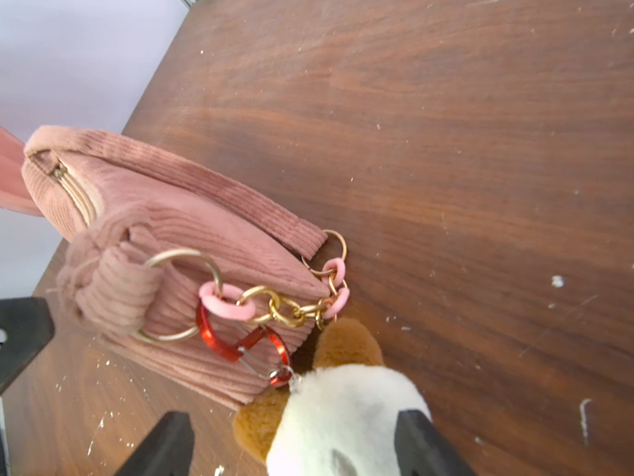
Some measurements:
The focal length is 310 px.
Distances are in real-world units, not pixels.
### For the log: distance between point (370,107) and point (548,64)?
107 mm

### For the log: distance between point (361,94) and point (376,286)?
157 mm

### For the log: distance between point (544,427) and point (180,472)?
137 mm

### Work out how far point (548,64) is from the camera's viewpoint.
192 mm

